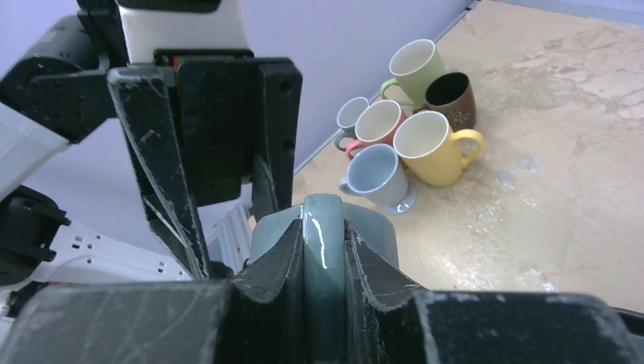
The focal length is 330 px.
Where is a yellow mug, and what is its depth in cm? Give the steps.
Pixel: (425, 139)
Opposite edges: (407, 119), (465, 168)
Size in the image = sqrt((465 - 407)^2 + (168 - 119)^2) = 76 px
Real size ≈ 11.1 cm
Distance from the camera = focal length * real size / size in the image = 330 * 11.1 / 76 = 48.2 cm
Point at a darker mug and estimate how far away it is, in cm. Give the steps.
Pixel: (450, 94)
Opposite edges: (428, 87), (475, 110)
Size in the image = sqrt((475 - 428)^2 + (110 - 87)^2) = 52 px
Real size ≈ 7.9 cm
Distance from the camera = focal length * real size / size in the image = 330 * 7.9 / 52 = 50.1 cm
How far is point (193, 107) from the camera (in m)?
0.165
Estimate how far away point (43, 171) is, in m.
0.603
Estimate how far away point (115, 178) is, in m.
0.663
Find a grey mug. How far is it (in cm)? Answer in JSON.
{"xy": [356, 105], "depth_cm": 61.0}
